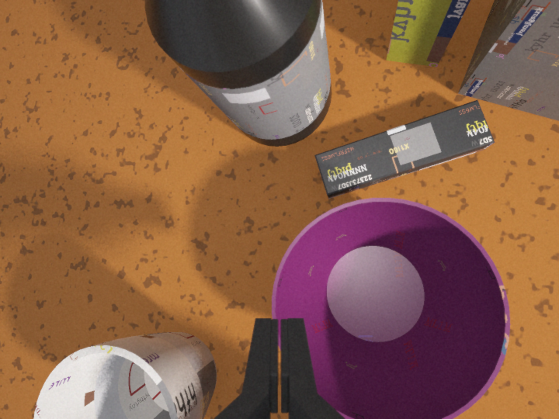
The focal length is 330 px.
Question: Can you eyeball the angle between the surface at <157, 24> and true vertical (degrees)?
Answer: 36 deg.

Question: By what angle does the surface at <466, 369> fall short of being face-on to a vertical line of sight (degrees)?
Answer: 71 deg.

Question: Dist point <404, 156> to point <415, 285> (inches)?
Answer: 2.7 inches.

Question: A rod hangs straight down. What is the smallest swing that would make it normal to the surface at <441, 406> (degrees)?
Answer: 76 deg.

